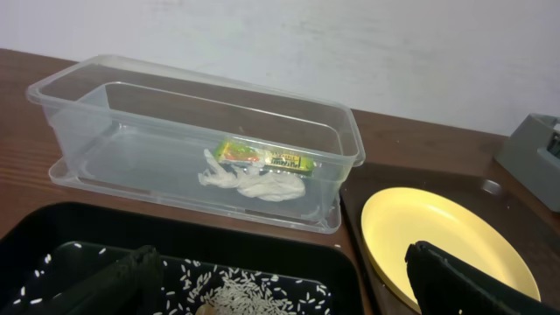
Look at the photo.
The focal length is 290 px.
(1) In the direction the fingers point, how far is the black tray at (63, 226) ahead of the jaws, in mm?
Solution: 115 mm
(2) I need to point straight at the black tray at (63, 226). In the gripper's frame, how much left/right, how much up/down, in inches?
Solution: 7.2 in to the left; 3.3 in down
